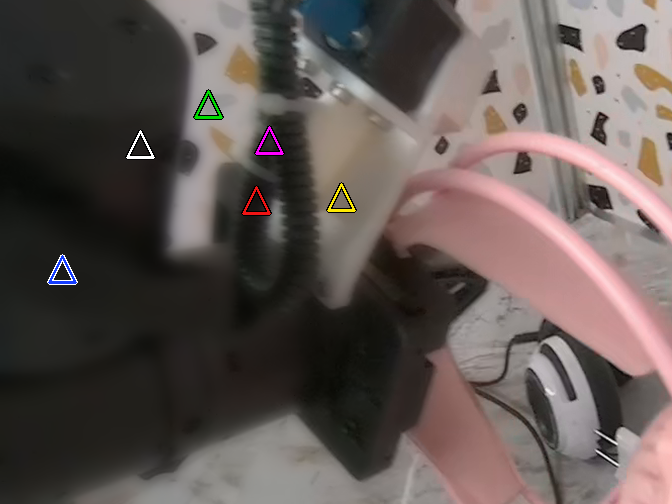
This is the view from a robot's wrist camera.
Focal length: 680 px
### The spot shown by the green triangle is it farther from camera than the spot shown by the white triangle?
yes

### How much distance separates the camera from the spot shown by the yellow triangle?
Somewhere near 219 mm.

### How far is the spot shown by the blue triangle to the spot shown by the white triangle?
I'd say 27 mm.

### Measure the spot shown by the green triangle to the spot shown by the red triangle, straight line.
About 561 mm, straight-line.

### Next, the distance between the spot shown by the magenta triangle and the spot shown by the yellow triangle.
It comes to 32 mm.

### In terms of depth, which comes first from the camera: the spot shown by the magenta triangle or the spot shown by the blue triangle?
The spot shown by the blue triangle is closest.

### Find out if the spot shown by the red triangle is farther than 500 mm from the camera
no

